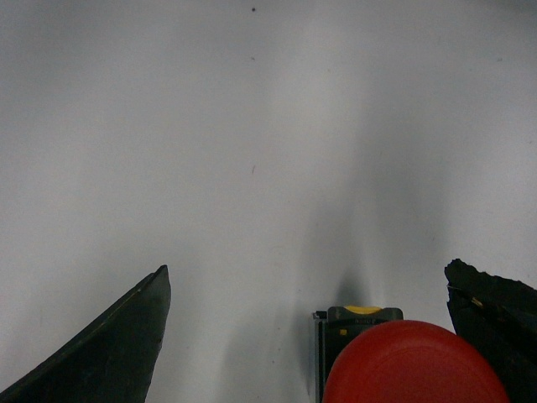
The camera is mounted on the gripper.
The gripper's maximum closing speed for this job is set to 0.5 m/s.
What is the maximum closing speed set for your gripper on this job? 0.5 m/s
How far from the tips of my gripper is the red button at <415, 365>? Reply in plain English. Right now, the red button at <415, 365> is 4.1 cm from the gripper tips.
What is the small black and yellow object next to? The round red object
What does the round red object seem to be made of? It seems to be made of plastic.
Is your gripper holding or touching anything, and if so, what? It seems to have the round red object between its fingers, but contact isn't clear.
